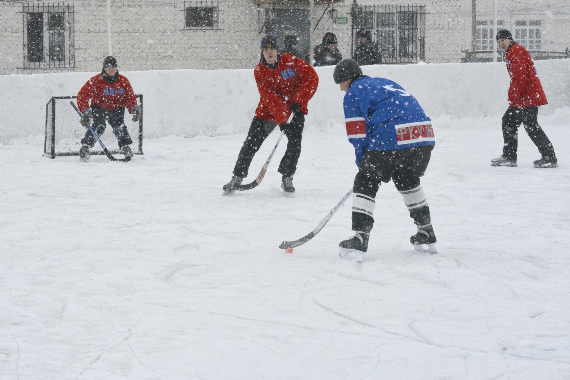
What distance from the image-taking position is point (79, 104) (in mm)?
13208

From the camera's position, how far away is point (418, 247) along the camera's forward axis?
6341mm

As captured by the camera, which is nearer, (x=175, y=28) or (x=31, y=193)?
(x=31, y=193)

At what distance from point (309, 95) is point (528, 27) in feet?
102

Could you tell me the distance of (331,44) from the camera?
56.3 ft

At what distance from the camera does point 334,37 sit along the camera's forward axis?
17.5m

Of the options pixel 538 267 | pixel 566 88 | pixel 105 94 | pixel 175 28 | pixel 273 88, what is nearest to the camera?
pixel 538 267

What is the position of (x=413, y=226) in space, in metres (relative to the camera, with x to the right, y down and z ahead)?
(0.74, 0.21, 7.54)

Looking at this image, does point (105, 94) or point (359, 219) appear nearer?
point (359, 219)

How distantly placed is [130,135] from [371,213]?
9.11 m

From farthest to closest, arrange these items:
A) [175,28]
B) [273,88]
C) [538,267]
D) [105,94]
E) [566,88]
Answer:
[175,28], [566,88], [105,94], [273,88], [538,267]

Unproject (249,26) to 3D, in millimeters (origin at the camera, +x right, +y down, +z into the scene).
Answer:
(-699, -3179, 25303)

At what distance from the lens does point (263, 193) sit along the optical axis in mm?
9921

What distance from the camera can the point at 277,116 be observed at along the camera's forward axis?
9.30m

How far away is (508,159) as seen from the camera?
11813mm

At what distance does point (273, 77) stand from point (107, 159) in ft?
15.9

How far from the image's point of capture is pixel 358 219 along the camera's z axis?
6025 mm

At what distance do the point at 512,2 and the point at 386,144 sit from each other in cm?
2904

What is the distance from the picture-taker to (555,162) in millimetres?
11454

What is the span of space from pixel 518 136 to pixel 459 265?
1079cm

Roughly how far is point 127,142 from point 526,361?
33.3 feet

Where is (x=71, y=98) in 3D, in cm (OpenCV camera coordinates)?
(-232, -100, 1412)

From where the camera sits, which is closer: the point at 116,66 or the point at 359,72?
the point at 359,72
